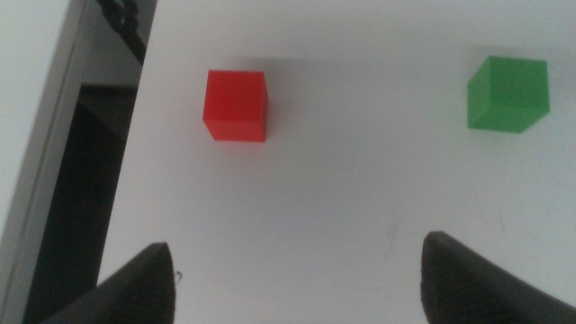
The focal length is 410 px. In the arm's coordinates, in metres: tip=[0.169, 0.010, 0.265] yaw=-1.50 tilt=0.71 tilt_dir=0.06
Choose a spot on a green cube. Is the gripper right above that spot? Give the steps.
Green cube: pixel (508, 93)
Going straight down, the gripper lands at: (295, 294)
Offset right in the picture ≈ 0.183 m
Offset up in the picture ≈ 0.155 m
Picture right, in the arm's axes = (cos(yaw), sin(yaw)) = (cos(-1.50), sin(-1.50)) = (0.071, -0.997)
Picture up, in the arm's axes = (-sin(yaw), cos(yaw)) = (0.997, 0.071)
Move = offset right × picture right + offset up × picture up = 0.183 × (0.071, -0.997) + 0.155 × (0.997, 0.071) = (0.168, -0.171) m
New position = tip + move = (0.169, 0.010) + (0.168, -0.171) = (0.337, -0.161) m
Distance to move = √(0.168² + (-0.171)²) = 0.240 m
Lined up (within 0.02 m)? 0.240 ≥ 0.02, so no
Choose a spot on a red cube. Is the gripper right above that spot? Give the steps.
Red cube: pixel (236, 104)
Going straight down, the gripper lands at: (295, 294)
Offset right in the picture ≈ -0.046 m
Offset up in the picture ≈ 0.155 m
Picture right, in the arm's axes = (cos(yaw), sin(yaw)) = (cos(-1.50), sin(-1.50)) = (0.071, -0.997)
Picture up, in the arm's axes = (-sin(yaw), cos(yaw)) = (0.997, 0.071)
Move = offset right × picture right + offset up × picture up = -0.046 × (0.071, -0.997) + 0.155 × (0.997, 0.071) = (0.151, 0.057) m
New position = tip + move = (0.169, 0.010) + (0.151, 0.057) = (0.320, 0.067) m
Distance to move = √(0.151² + 0.057²) = 0.161 m
Lined up (within 0.02 m)? 0.161 ≥ 0.02, so no
